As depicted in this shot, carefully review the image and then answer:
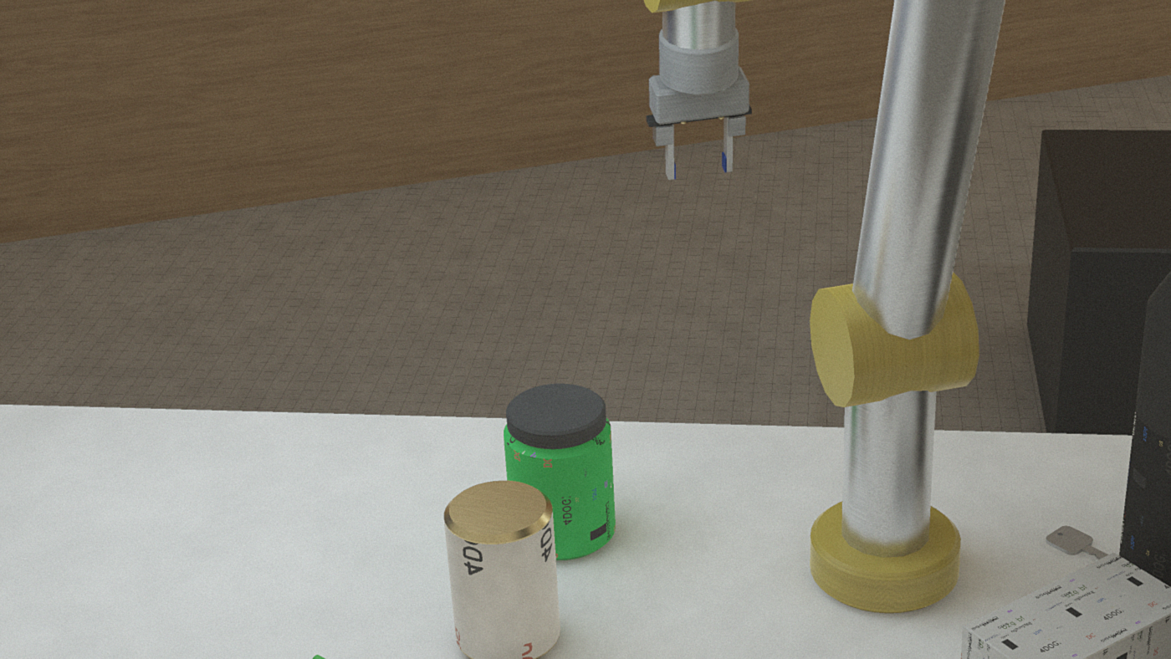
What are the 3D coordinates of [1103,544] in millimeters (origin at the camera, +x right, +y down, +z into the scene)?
(385, 159, 1334)

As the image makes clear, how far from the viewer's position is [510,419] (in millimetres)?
1314

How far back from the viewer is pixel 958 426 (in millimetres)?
2642

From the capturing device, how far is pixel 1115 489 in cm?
139.7

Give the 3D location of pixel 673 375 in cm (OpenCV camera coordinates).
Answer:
(13.8, 7.3, 281.4)

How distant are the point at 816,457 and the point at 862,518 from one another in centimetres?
19.4

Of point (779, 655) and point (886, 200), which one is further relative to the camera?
point (779, 655)

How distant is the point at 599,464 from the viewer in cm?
131.8

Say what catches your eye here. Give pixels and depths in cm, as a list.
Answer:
- can (503, 570): 119.7 cm
- key (1073, 542): 133.3 cm

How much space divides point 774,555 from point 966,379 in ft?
0.720

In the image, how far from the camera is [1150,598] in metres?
1.161

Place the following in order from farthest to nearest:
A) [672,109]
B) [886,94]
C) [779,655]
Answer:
[672,109], [779,655], [886,94]

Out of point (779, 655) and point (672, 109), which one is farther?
point (672, 109)

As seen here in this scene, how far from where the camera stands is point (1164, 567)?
121.1 centimetres

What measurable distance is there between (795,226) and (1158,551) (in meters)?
2.099

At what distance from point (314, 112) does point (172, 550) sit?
2127 mm

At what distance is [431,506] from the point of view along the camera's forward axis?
55.96 inches

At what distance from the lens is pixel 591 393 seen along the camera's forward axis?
1340mm
